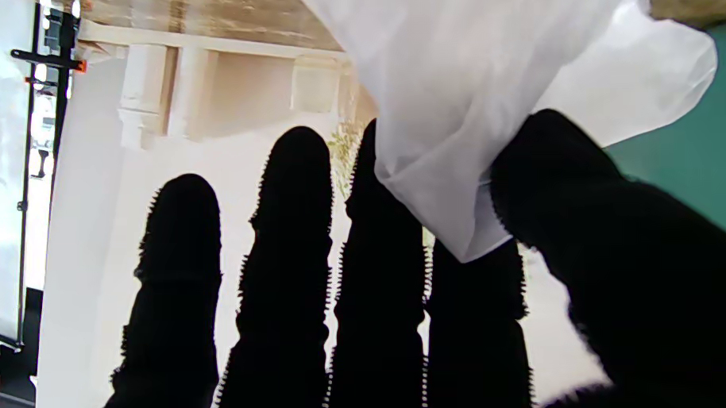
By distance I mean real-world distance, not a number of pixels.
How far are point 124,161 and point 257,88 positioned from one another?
300 mm

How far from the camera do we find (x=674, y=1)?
0.746 ft

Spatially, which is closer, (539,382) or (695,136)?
(695,136)

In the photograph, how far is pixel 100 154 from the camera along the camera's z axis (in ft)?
2.64

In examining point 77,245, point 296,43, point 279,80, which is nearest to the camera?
point 296,43

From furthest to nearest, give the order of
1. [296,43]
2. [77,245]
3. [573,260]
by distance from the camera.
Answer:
[77,245] → [296,43] → [573,260]

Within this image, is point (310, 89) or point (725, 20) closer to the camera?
point (725, 20)

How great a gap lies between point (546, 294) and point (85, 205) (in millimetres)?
813

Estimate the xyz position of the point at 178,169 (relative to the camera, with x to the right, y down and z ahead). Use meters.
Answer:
(-0.315, -0.059, 0.743)

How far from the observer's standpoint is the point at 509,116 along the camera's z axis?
9.2cm

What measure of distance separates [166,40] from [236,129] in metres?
0.20

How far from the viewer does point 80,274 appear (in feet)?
2.70

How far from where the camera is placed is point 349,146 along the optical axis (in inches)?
25.00

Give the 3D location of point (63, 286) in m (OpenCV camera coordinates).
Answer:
(-0.573, 0.159, 0.836)

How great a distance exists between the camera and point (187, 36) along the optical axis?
2.181ft

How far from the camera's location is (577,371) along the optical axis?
0.59 meters

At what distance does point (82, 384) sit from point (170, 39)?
66.1 centimetres

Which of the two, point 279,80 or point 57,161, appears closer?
point 279,80

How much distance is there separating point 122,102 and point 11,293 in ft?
3.90

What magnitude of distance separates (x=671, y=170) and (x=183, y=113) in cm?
70.4

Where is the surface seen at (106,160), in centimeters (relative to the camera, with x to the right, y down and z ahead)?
(-47.2, -8.0, 79.9)

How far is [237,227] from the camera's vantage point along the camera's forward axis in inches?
27.83

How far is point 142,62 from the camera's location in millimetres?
767
